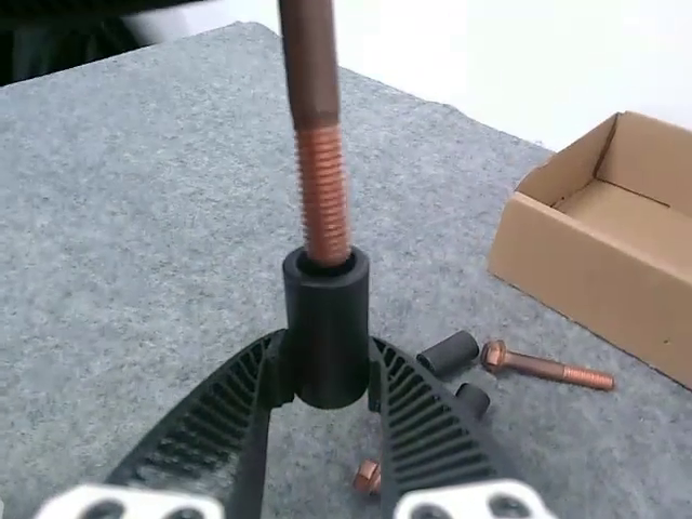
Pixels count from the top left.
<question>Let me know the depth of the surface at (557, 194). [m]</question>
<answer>Approximately 0.385 m.</answer>
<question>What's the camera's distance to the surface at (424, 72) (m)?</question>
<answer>Approximately 0.554 m.</answer>
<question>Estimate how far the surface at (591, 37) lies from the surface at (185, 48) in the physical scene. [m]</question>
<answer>Approximately 0.458 m.</answer>
